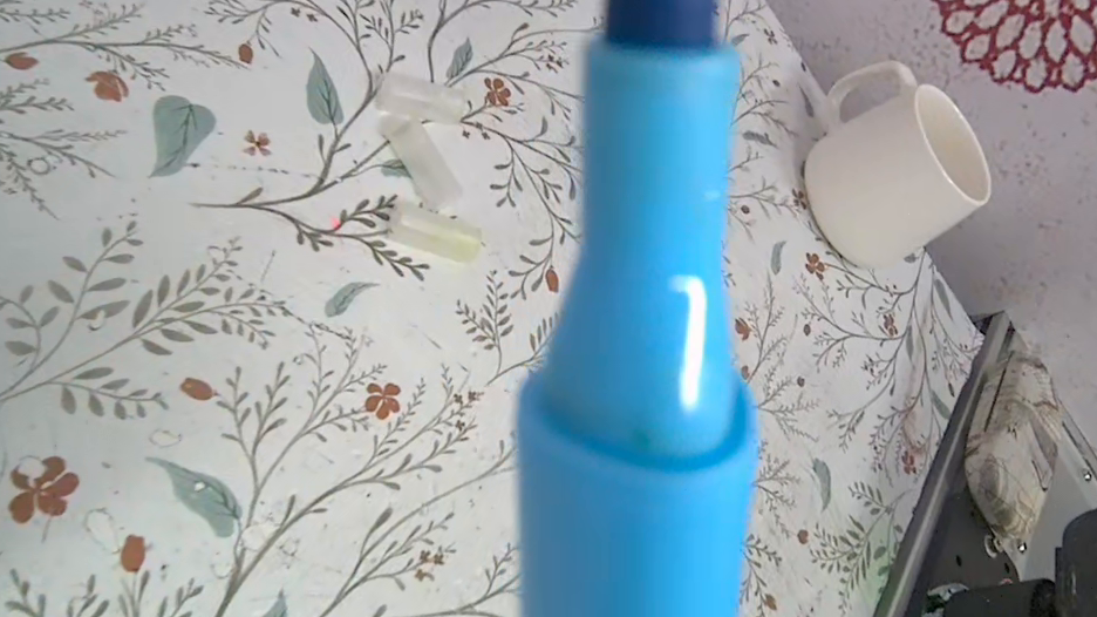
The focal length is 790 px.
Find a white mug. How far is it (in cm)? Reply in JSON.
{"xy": [898, 189], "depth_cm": 48.7}
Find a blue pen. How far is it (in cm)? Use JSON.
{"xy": [635, 384], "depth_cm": 4.9}
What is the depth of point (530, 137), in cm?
37.7
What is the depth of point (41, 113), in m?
0.248
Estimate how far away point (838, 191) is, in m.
0.506
